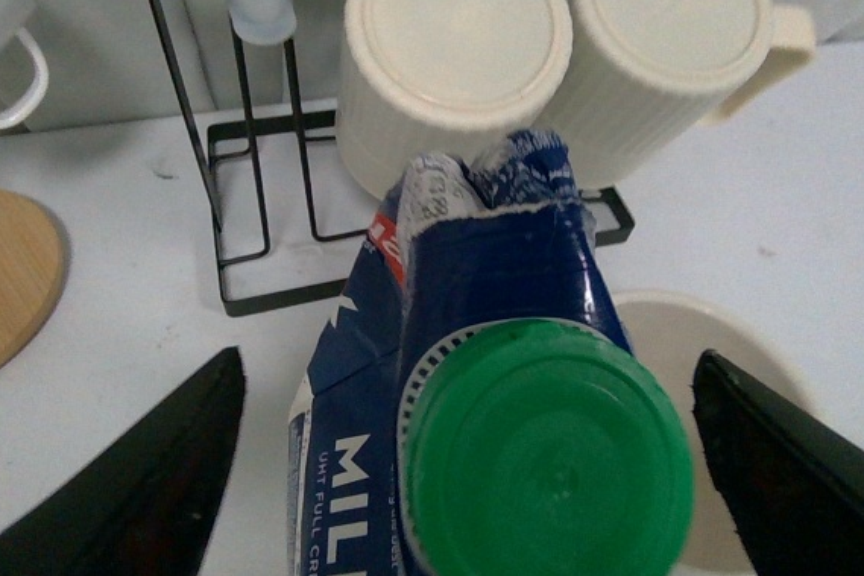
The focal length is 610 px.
What planar move lines the claw up with the cup at pixel (684, 35), no forward motion? Right: 0.089 m / up: 0.022 m.
Which direction and how far sideways to align the fingertips with the cap at pixel (545, 468)? Right: 0.005 m.
fingertips to the cup at pixel (684, 35), forward component along the gripper's axis only? 0.136 m.
the depth at the cap at pixel (545, 468)? 0.060 m.
